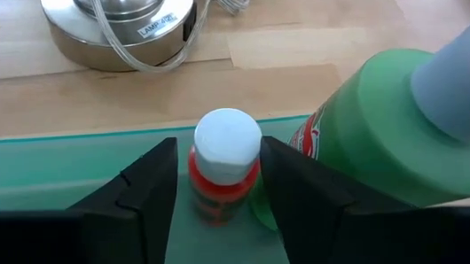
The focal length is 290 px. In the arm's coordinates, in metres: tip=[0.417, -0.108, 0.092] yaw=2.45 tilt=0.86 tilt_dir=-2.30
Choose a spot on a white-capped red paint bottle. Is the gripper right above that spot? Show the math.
White-capped red paint bottle: at (223, 166)
Going straight down, the gripper lands at: (225, 151)
Error right in the picture ≈ -0.001 m
Error up in the picture ≈ -0.006 m
Picture right, in the arm's axes = (cos(yaw), sin(yaw)) = (cos(2.45), sin(2.45)) = (-0.770, 0.638)
Picture up, in the arm's axes = (-sin(yaw), cos(yaw)) = (-0.638, -0.770)
Move = error right × picture right + error up × picture up = -0.001 × (-0.770, 0.638) + (-0.006) × (-0.638, -0.770) = (0.005, 0.004) m
Goal = tip + move = (0.417, -0.108) + (0.005, 0.004) = (0.422, -0.104) m
Distance to move = √(0.005² + 0.004²) = 0.006 m
Lined up (within 0.02 m)? 0.006 < 0.02, so yes
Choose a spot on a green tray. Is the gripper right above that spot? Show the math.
Green tray: at (21, 170)
Going straight down, the gripper lands at: (225, 151)
Error right in the picture ≈ -0.128 m
Error up in the picture ≈ 0.016 m (measured parallel to the ground, though from here the point appears below the landing spot)
Picture right, in the arm's axes = (cos(yaw), sin(yaw)) = (cos(2.45), sin(2.45)) = (-0.770, 0.638)
Picture up, in the arm's axes = (-sin(yaw), cos(yaw)) = (-0.638, -0.770)
Move = error right × picture right + error up × picture up = -0.128 × (-0.770, 0.638) + 0.016 × (-0.638, -0.770) = (0.088, -0.094) m
Goal = tip + move = (0.417, -0.108) + (0.088, -0.094) = (0.505, -0.202) m
Distance to move = √(0.088² + (-0.094)²) = 0.129 m
Lined up (within 0.02 m)? 0.129 ≥ 0.02, so no
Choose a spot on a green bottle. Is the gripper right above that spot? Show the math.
Green bottle: at (377, 126)
Going straight down, the gripper lands at: (225, 151)
Error right in the picture ≈ 0.040 m
Error up in the picture ≈ -0.003 m
Picture right, in the arm's axes = (cos(yaw), sin(yaw)) = (cos(2.45), sin(2.45)) = (-0.770, 0.638)
Picture up, in the arm's axes = (-sin(yaw), cos(yaw)) = (-0.638, -0.770)
Move = error right × picture right + error up × picture up = 0.040 × (-0.770, 0.638) + (-0.003) × (-0.638, -0.770) = (-0.029, 0.028) m
Goal = tip + move = (0.417, -0.108) + (-0.029, 0.028) = (0.388, -0.080) m
Distance to move = √((-0.029)² + 0.028²) = 0.040 m
Lined up (within 0.02 m)? 0.040 ≥ 0.02, so no
